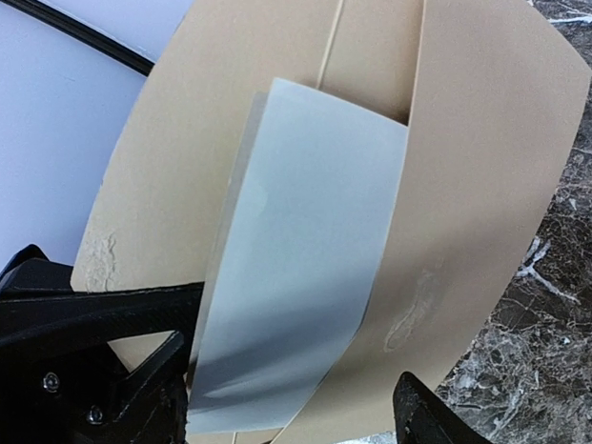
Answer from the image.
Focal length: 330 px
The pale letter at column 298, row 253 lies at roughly 3 inches from the camera.
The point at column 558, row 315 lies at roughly 6 inches from the camera.
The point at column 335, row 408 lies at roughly 5 inches from the camera.
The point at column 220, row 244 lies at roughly 3 inches from the camera.
